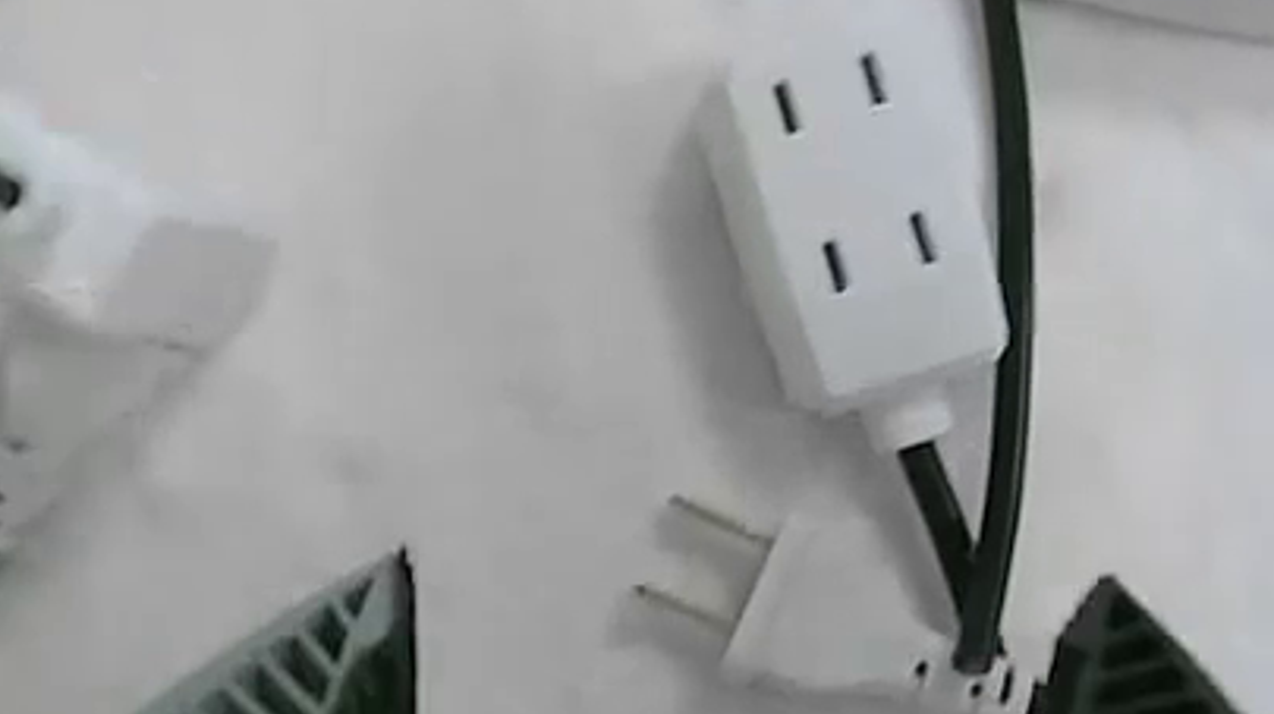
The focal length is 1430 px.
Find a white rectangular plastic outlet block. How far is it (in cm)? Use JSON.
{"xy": [854, 221], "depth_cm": 17.3}
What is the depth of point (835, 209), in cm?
17.3
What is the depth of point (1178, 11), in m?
0.180
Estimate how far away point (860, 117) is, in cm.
17.3
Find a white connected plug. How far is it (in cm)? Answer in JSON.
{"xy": [174, 287], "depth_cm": 16.9}
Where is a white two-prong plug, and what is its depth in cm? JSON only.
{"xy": [813, 633], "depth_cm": 18.2}
